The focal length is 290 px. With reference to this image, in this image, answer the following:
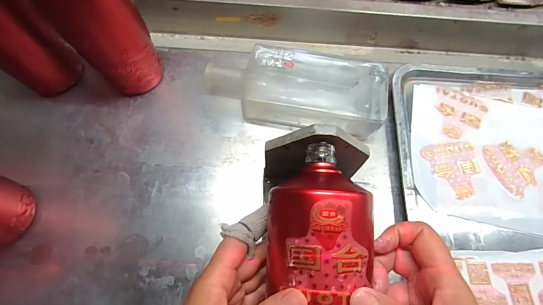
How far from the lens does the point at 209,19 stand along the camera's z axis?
0.449 metres

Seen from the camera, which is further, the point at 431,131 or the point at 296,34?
the point at 296,34

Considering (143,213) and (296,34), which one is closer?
(143,213)

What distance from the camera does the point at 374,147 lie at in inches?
14.57

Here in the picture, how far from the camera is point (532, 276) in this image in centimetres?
31.1

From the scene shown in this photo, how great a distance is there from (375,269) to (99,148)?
0.344 metres

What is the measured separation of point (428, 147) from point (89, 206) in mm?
419

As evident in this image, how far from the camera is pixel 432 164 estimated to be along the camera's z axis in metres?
0.358

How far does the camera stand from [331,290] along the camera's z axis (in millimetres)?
187

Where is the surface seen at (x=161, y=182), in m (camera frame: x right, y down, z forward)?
(-0.133, 0.036, 0.347)

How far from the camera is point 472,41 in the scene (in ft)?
1.445

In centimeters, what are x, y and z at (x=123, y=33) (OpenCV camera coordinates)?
(-16.6, -13.3, 32.0)

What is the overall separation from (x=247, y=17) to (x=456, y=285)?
1.354 feet

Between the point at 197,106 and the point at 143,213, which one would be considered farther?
the point at 197,106

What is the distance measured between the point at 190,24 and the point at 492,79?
0.459 metres

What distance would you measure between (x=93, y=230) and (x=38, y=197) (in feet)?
0.266

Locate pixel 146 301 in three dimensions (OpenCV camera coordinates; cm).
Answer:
(-12.9, 15.5, 29.6)

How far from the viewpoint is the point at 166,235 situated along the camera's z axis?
0.321 m

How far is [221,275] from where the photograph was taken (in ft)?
0.685

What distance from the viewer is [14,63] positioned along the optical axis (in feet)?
1.153

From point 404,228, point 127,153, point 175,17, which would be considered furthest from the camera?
point 175,17

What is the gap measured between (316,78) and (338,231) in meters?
0.213

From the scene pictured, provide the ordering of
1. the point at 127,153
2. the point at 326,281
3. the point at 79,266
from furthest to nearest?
1. the point at 127,153
2. the point at 79,266
3. the point at 326,281
